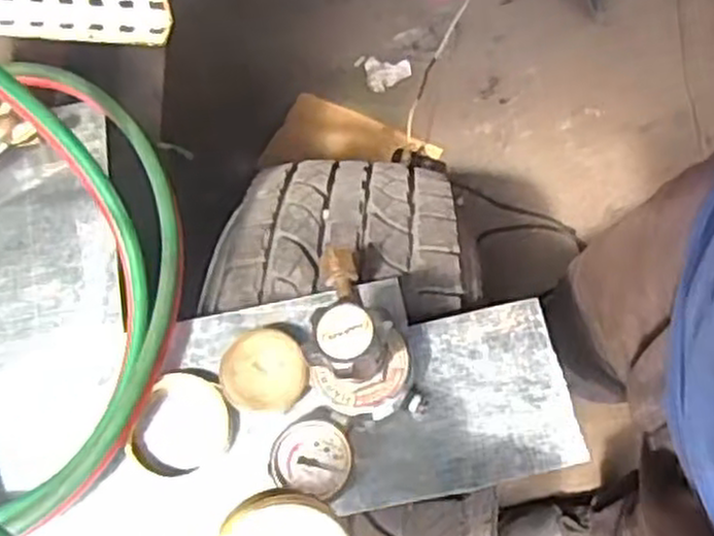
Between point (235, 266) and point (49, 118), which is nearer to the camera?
point (49, 118)

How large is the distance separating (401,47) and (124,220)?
1.059 m

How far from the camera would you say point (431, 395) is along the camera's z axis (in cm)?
61.4

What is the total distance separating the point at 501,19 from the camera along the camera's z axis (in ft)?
5.299

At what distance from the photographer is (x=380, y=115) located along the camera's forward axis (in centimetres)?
152.1

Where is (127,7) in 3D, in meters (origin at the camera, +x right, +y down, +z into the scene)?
(-0.225, -0.255, 0.769)

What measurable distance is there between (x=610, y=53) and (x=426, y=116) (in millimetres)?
424

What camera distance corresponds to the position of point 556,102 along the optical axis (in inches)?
61.44

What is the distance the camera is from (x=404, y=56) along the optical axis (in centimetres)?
155.5

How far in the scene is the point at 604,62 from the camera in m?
1.594

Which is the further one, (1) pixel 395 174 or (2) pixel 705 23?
(2) pixel 705 23

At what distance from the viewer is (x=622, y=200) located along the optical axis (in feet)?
4.883

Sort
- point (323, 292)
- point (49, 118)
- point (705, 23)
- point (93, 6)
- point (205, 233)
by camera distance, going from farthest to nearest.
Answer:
point (705, 23)
point (205, 233)
point (93, 6)
point (323, 292)
point (49, 118)

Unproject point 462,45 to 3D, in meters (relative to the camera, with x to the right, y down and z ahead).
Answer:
(0.213, -0.449, 1.582)

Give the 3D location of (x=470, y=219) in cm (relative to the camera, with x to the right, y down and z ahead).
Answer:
(21.3, -9.2, 146.7)

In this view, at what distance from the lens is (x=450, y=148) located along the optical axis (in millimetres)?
1512

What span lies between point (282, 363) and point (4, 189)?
12.48 inches

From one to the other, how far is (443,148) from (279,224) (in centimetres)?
82.0

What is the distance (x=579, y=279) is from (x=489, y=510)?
0.866 feet

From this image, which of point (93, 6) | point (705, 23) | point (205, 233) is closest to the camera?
point (93, 6)

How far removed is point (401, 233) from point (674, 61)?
110.9cm

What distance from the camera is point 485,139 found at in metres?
1.530

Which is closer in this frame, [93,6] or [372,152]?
[93,6]
